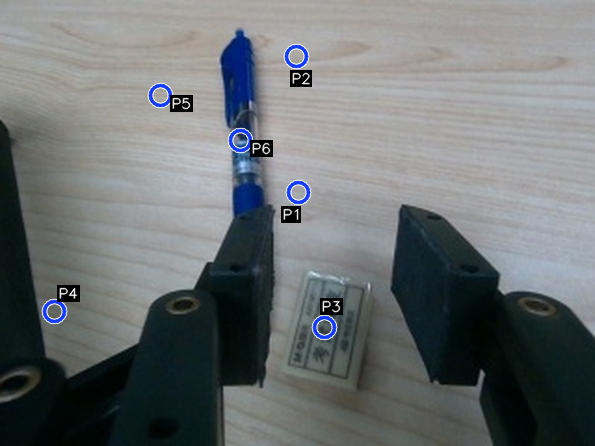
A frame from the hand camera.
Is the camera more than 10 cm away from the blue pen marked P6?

Yep

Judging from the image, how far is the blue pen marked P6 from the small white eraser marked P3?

8.3 cm

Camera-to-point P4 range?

14.8 cm

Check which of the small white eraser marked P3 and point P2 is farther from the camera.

Point P2

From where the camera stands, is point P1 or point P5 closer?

Point P1

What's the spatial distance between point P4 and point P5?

10.9 cm

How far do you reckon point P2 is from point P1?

7.8 cm

